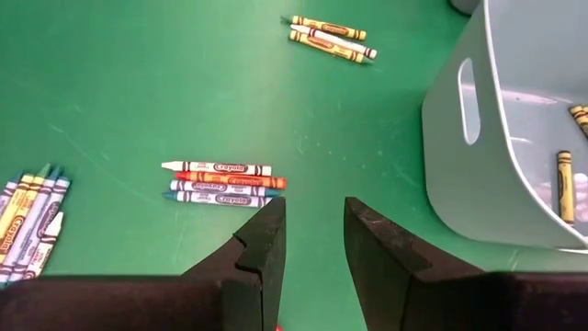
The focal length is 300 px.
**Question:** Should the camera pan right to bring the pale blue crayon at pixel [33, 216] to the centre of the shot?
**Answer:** no

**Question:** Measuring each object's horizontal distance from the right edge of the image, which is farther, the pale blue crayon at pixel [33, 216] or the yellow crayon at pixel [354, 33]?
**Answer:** the pale blue crayon

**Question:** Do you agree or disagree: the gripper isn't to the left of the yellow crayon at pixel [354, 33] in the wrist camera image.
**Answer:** disagree

